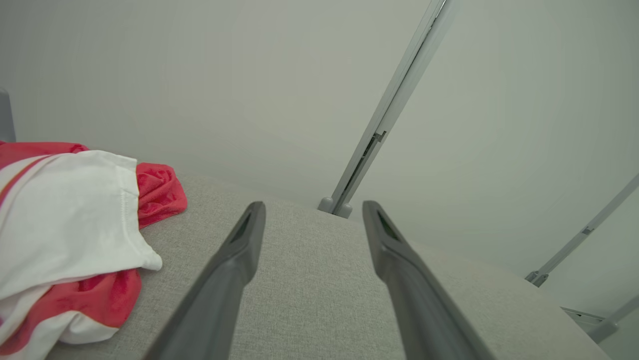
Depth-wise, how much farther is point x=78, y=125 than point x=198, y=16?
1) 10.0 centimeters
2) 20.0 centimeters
1
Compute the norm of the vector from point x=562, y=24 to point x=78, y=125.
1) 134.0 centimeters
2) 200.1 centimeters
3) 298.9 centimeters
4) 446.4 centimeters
1
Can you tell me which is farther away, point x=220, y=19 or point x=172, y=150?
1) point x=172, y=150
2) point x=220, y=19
1
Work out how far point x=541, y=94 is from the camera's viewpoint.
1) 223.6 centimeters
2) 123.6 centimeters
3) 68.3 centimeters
3
